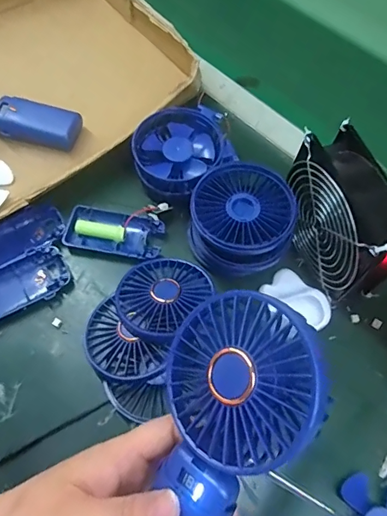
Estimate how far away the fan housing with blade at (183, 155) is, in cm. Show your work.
Opposite edges: (177, 107), (178, 204)
Actual size ~ 10.1 cm
Size in pixels = sqrt((178 - 177)**2 + (204 - 107)**2) = 97 px
Focal length ~ 440 px
Distance from the camera = focal length * actual size / size in pixels = 440 * 10.1 / 97 = 45.8 cm
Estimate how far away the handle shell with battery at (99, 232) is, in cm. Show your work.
Opposite edges: (68, 220), (164, 234)
Actual size ~ 9.5 cm
Size in pixels = sqrt((164 - 68)**2 + (234 - 220)**2) = 97 px
Distance from the camera = focal length * actual size / size in pixels = 440 * 9.5 / 97 = 43.1 cm
